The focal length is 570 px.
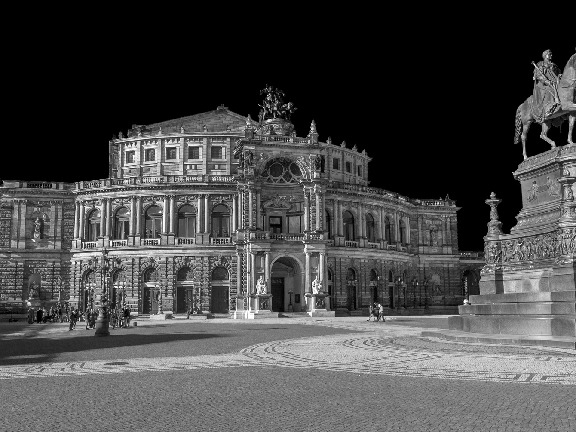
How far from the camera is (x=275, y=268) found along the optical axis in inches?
2501

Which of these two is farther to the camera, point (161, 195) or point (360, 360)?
point (161, 195)

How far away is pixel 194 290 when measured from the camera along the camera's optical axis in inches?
2433

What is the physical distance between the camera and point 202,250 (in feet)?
203

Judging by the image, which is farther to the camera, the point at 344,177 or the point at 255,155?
the point at 344,177

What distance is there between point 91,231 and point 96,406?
197 feet

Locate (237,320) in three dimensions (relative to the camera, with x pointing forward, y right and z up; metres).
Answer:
(50.45, -4.42, -9.18)

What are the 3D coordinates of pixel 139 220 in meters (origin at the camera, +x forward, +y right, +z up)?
(63.65, -16.34, -0.52)

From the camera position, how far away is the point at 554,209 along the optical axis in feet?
63.8

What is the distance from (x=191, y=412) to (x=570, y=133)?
17.1m

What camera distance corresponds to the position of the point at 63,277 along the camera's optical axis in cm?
6509

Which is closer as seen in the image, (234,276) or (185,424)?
(185,424)

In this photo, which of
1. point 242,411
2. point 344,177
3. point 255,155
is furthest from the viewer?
point 344,177

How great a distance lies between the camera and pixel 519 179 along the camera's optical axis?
2168cm

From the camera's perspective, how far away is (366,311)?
204ft

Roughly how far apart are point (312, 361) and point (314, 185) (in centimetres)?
4605

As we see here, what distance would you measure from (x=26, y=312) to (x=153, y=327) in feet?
97.6

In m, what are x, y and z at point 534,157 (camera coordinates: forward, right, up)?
(20.97, 9.20, 2.19)

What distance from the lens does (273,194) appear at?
207 ft

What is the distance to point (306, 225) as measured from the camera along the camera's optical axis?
199 ft

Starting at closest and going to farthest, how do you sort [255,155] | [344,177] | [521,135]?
[521,135], [255,155], [344,177]

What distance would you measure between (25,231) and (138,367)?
56723 mm

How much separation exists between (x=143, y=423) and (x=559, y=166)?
16.9m
